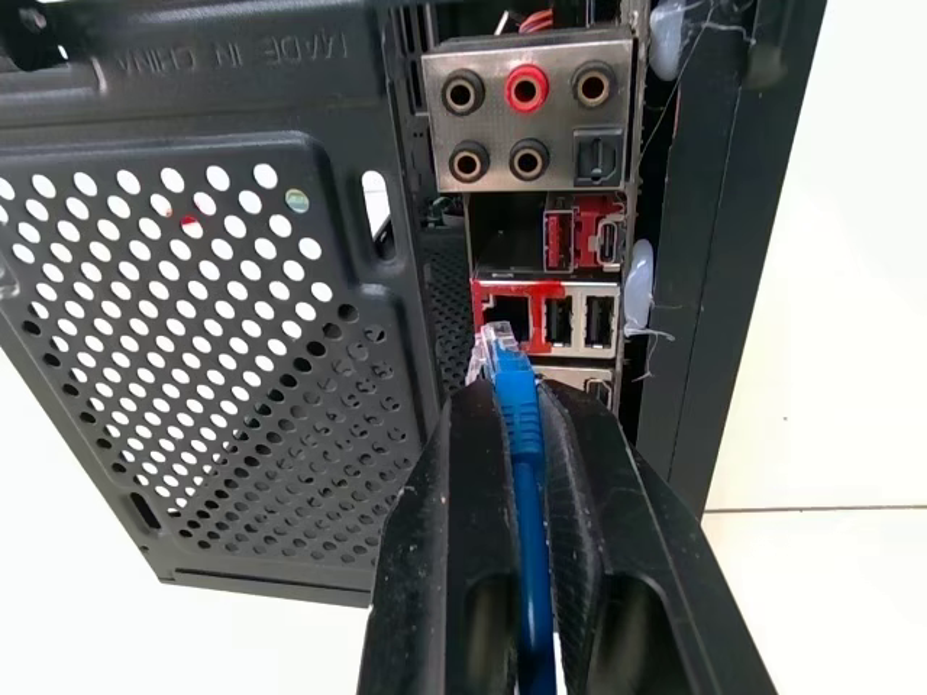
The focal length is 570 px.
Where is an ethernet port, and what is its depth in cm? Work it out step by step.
Pixel: (510, 310)
Endpoints: (484, 319), (529, 319)
Size in pixels = 529 - 484 = 45 px
True size ≈ 1.0 cm
Depth = focal length · true size / size in pixels = 570 · 1.0 / 45 = 12.7 cm
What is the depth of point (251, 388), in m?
0.15
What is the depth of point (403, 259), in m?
0.12
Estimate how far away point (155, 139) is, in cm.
11.3
